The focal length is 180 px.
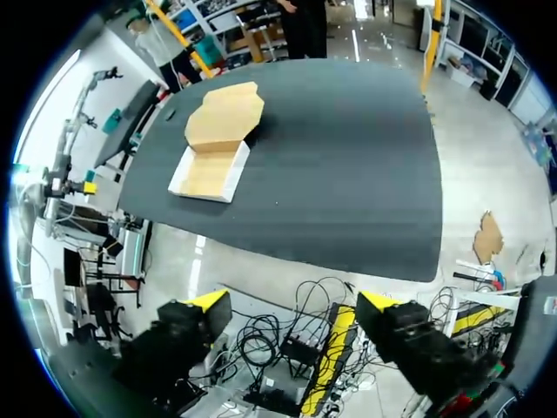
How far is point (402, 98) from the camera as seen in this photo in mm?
355

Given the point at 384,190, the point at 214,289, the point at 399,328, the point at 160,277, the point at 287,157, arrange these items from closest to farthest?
the point at 399,328 < the point at 384,190 < the point at 287,157 < the point at 214,289 < the point at 160,277

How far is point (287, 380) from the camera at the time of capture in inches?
26.19

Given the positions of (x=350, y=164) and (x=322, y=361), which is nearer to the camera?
(x=350, y=164)

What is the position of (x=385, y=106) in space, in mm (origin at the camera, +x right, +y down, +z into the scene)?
(247, -309, 361)

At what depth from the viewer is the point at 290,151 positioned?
15.23 inches

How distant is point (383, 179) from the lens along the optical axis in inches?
12.81

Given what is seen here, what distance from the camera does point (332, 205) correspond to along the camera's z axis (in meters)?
0.34

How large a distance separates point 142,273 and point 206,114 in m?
1.83

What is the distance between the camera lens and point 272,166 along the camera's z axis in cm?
38.7

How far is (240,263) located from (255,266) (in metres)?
0.11

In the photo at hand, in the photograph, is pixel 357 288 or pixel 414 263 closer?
pixel 414 263

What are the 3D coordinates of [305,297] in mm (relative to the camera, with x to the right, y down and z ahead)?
(86, 432, 1012)

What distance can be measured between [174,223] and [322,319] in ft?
2.84

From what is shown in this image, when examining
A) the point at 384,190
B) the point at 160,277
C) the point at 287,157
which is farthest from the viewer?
the point at 160,277

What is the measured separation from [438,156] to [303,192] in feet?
1.12

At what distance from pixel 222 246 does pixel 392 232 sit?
1156 millimetres

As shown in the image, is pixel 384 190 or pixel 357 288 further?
pixel 357 288

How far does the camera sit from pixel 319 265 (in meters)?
0.32

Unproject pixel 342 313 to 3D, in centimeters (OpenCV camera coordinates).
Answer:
(28.7, 49.9, 90.9)

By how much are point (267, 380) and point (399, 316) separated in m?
0.95

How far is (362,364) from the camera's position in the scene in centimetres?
82.9

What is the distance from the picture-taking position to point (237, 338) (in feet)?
3.05
